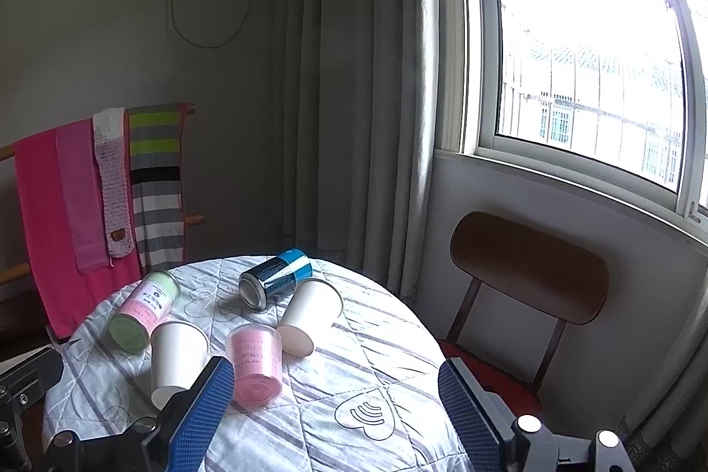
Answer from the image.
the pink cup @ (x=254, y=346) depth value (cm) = 31
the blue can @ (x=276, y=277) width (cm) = 6
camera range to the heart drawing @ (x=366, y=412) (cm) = 30
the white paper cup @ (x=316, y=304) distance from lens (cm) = 38
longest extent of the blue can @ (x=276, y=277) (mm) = 121
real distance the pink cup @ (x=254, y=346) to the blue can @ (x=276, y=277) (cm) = 17
